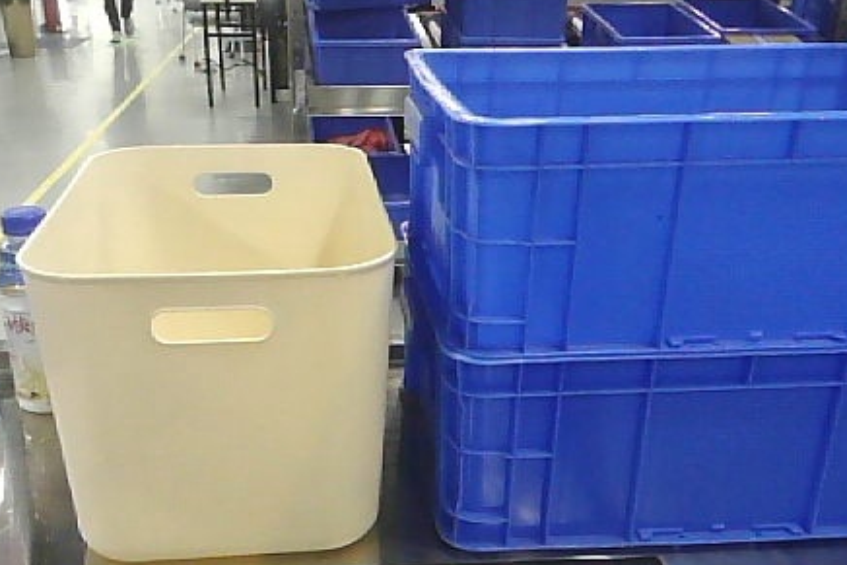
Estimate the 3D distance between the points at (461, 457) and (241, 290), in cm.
20.7
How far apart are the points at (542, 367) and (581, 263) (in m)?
0.076
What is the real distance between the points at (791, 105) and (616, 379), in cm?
41.8
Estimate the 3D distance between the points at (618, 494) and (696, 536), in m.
0.076
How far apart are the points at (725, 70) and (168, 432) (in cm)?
61.2
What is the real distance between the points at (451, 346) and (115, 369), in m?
0.227
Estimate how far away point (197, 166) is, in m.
0.923
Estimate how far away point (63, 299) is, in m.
0.604
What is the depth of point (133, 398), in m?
0.635
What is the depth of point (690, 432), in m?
0.695
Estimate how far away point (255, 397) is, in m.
0.647
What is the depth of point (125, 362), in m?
0.623
